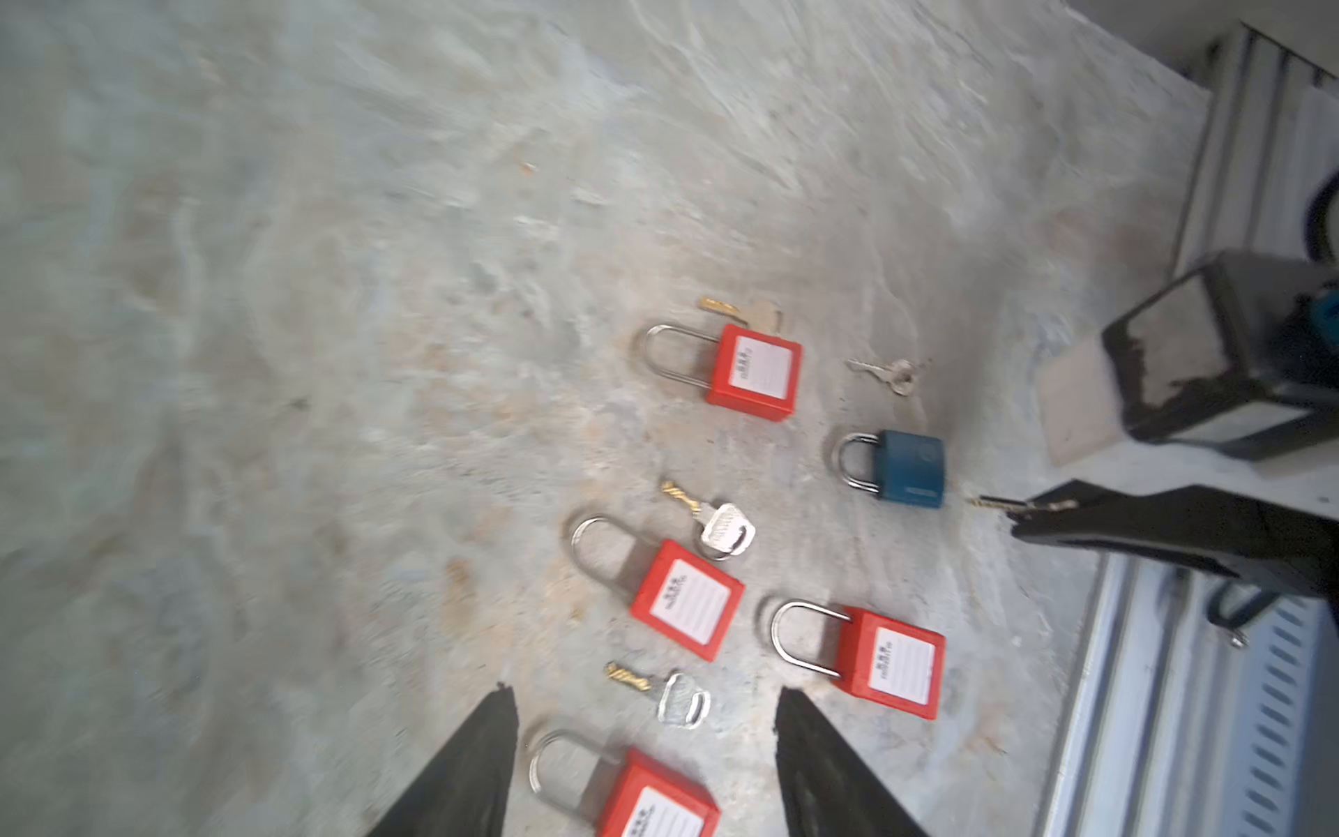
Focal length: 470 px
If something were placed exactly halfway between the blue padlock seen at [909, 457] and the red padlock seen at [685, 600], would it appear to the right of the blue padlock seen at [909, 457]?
no
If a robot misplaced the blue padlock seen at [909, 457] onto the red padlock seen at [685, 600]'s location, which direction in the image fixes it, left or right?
right
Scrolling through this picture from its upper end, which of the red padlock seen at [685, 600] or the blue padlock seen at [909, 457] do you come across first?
the blue padlock
